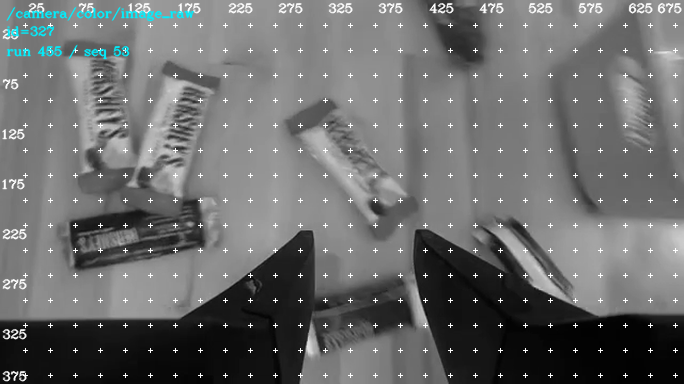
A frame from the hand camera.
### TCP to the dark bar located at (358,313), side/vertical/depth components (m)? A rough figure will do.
left: 0.00, down: 0.08, forward: 0.07

